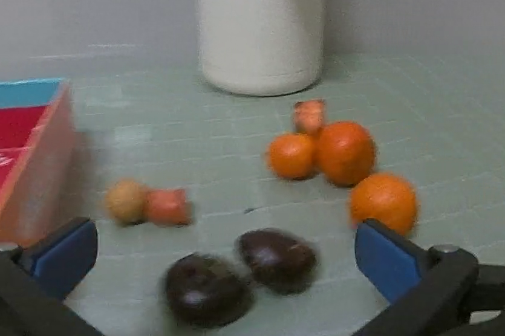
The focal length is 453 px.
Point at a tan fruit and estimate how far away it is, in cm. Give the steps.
Pixel: (126, 201)
Edges: (122, 226), (129, 179)
Span in the image = √((129 − 122)² + (226 − 179)²) = 48 px
Real span ≈ 2.7 cm
Distance from the camera = focal length × real span ÷ span in the image = 453 × 2.7 ÷ 48 = 25.5 cm
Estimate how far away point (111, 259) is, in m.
0.232
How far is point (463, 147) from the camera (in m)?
0.332
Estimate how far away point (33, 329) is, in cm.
6.4
